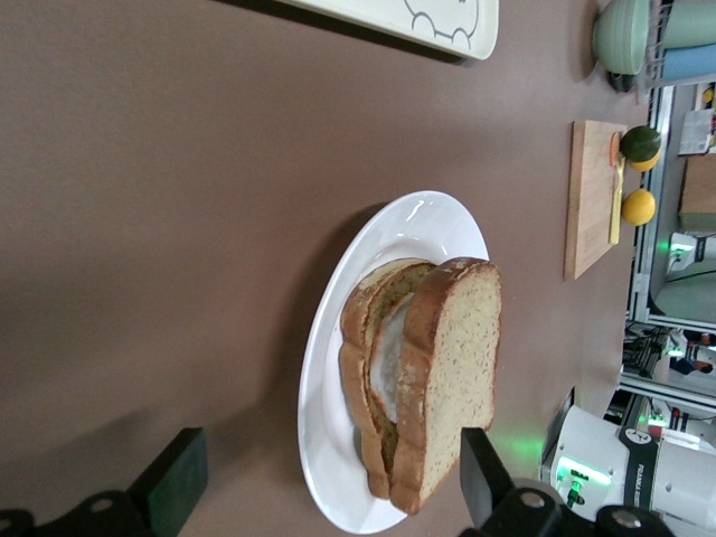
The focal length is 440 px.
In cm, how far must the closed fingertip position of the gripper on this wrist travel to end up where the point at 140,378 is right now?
8.4

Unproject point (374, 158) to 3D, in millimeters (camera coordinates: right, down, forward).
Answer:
(8, -74, 279)

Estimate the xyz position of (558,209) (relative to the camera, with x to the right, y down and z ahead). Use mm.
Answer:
(278, -90, 609)

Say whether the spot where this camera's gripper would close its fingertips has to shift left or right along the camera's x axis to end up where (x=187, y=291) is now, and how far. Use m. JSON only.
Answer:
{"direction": "left", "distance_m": 0.066}

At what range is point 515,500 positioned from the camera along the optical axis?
0.104m

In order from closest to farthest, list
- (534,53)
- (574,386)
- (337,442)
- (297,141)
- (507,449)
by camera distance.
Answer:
(297,141)
(337,442)
(534,53)
(507,449)
(574,386)

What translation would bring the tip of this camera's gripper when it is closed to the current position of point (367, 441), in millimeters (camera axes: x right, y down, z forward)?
(14, 45, 111)

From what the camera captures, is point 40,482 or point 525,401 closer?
point 40,482

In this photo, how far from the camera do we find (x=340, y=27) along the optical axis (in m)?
0.242

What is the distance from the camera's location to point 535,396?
631 mm

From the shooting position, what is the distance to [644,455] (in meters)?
0.665

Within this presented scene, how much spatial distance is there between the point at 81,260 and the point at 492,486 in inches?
6.12

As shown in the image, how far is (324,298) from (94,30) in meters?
0.136

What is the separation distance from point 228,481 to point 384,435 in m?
0.097

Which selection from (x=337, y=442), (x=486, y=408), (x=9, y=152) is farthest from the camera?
(x=486, y=408)

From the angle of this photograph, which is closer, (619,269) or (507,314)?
(507,314)

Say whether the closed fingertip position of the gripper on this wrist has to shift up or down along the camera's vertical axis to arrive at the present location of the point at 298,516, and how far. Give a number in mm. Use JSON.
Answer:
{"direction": "down", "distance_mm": 88}

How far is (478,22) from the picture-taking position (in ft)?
1.163

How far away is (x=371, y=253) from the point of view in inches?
9.98

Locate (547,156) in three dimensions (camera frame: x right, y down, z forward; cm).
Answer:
(23.4, -14.8, 54.3)

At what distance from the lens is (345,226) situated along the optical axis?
0.266m

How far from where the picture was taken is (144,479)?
4.57 inches

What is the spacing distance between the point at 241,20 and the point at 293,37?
1.24 inches

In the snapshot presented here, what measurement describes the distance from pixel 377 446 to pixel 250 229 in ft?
0.513

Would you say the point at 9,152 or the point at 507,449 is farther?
the point at 507,449

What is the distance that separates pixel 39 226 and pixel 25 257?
0.037 feet

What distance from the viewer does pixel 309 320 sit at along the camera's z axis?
252mm
